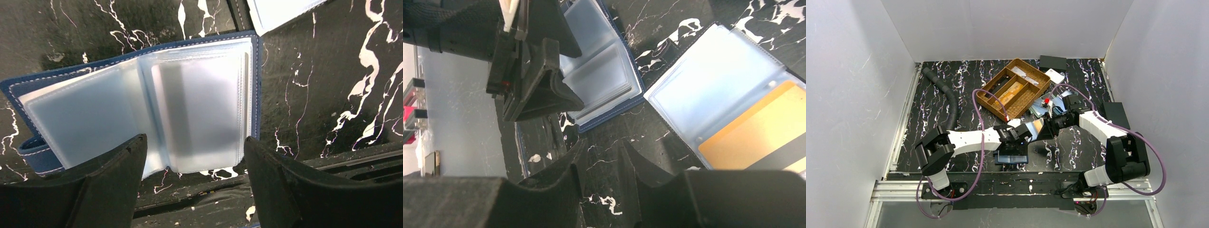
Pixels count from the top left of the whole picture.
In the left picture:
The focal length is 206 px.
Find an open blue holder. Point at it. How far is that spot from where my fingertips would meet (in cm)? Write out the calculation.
Where the fingertips would meet: pixel (194, 140), depth: about 14.9 cm
Open blue holder: pixel (199, 95), depth: about 13.6 cm
Forward = object depth - fingertip depth = 13.6 - 14.9 = -1.3 cm
Right of the fingertips: about 0.4 cm
Down from the fingertips: about -3.1 cm
Straight-line distance = sqrt(forward^2 + right^2 + down^2) = sqrt((-1.3)^2 + 0.4^2 + (-3.1)^2) = 3.4 cm
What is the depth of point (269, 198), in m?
0.099
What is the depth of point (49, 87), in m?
0.104
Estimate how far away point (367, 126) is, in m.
0.210
